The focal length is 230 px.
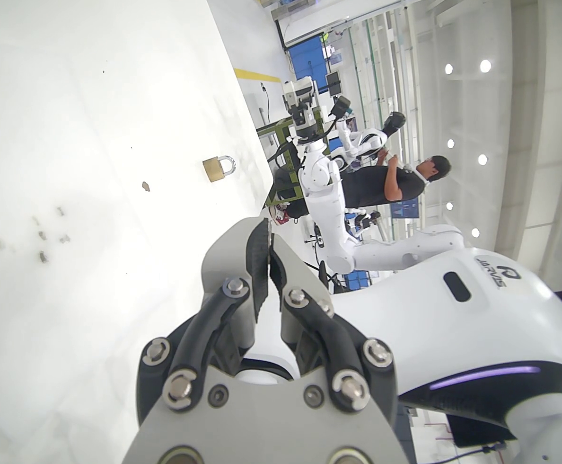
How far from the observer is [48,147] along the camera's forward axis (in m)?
0.193

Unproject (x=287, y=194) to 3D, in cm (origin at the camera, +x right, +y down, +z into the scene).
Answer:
(6.8, -37.8, 232.4)

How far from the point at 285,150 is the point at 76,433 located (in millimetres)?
1912

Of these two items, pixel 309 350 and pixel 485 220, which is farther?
pixel 485 220

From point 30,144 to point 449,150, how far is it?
6.353 meters

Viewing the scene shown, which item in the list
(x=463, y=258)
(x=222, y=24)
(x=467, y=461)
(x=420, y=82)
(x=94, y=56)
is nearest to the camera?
(x=94, y=56)

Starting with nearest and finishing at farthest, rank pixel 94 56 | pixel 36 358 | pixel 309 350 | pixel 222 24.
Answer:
1. pixel 309 350
2. pixel 36 358
3. pixel 94 56
4. pixel 222 24

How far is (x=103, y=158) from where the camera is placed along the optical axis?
0.248 m

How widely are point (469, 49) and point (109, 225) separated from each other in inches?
228.45

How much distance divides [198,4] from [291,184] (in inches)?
63.23

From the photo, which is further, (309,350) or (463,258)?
(463,258)

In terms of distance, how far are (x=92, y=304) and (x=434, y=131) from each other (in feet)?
20.980

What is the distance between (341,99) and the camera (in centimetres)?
51.0

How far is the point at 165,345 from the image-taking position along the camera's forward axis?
0.072m

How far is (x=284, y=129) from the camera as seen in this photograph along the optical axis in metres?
1.846

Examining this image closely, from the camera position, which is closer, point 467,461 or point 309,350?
point 309,350

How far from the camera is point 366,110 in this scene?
17.608ft

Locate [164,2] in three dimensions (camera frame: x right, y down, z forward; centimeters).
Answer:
(-22.5, -44.7, 40.5)

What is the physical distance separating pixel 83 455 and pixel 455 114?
6.165m

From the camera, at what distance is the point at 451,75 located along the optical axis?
4.252 m

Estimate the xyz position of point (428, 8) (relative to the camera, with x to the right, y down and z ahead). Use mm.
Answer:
(2809, -4234, 4054)

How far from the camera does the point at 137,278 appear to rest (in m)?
0.260

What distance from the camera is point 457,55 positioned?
3.954 metres
